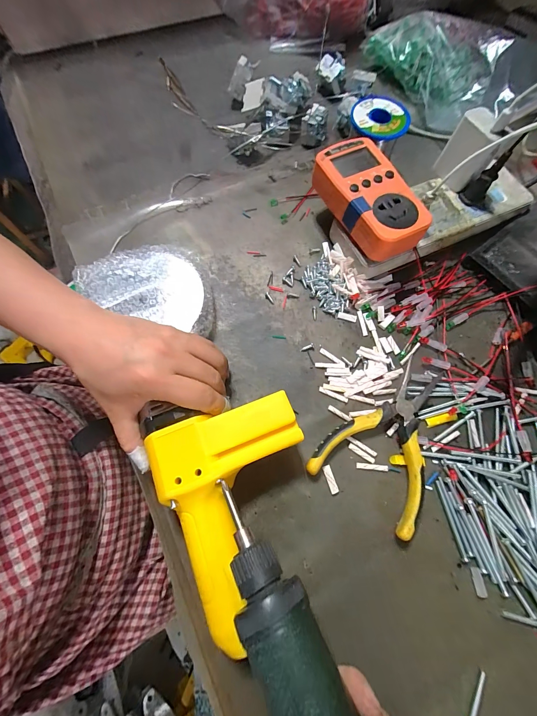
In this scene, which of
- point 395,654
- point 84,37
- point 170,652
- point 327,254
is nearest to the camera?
point 395,654

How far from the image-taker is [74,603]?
25.8cm

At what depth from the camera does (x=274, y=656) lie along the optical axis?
0.139 meters

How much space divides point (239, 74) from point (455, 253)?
1.161ft

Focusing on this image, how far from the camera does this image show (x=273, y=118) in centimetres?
35.9

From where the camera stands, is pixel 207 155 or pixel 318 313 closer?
pixel 318 313

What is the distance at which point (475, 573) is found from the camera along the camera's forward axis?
0.756 ft

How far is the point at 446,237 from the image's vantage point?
0.302 m

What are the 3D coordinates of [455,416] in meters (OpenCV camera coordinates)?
(0.178, 0.056, 0.269)

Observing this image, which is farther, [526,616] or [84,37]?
[84,37]

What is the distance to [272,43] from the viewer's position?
45.2cm

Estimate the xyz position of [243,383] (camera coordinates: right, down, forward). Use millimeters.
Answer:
(-24, 25, 277)

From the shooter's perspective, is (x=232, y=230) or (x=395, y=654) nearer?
(x=395, y=654)

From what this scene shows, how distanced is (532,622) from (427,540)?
0.091 m

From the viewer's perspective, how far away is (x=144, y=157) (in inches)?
14.31

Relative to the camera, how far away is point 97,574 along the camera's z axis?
26.8cm

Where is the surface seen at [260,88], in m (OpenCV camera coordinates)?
(-0.010, -0.341, 0.357)

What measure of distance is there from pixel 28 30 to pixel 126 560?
706 mm

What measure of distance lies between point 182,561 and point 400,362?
0.874ft

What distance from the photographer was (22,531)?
0.639ft

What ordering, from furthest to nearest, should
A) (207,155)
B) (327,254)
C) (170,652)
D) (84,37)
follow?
(170,652) > (84,37) > (207,155) > (327,254)

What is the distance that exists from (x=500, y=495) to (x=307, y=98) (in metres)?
0.513
